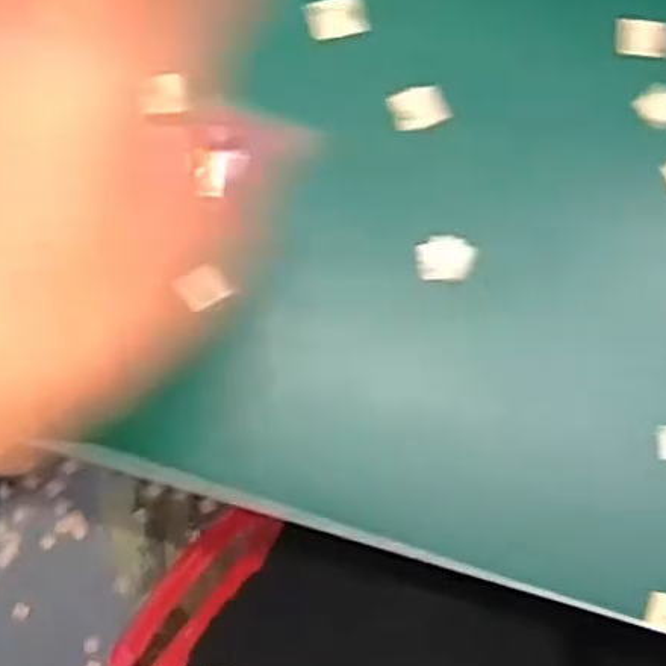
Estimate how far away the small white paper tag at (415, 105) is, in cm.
37.8
